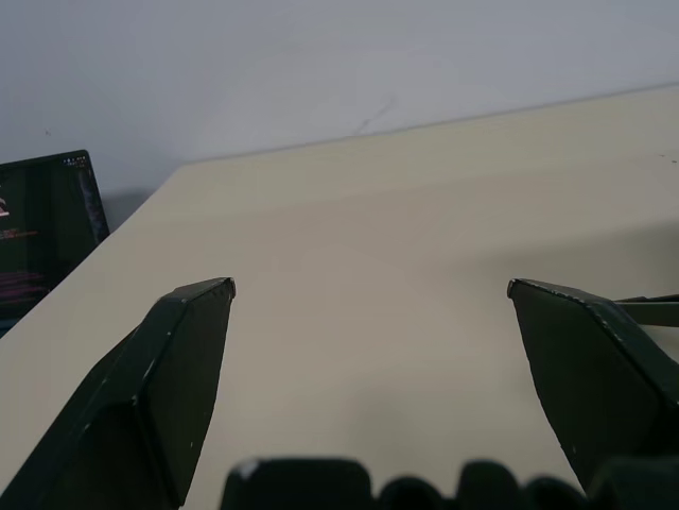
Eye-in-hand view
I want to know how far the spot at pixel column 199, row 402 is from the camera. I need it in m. I'd say 0.079 meters.
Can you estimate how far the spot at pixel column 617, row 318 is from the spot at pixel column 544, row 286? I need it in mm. roughly 19 millimeters
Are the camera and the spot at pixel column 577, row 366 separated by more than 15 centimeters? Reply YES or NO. NO.
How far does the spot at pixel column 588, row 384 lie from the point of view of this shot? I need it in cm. Looks like 7.4 centimeters.
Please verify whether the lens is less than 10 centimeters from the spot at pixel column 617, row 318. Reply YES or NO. YES.
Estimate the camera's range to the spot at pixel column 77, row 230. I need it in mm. Somewhere near 629 millimeters.
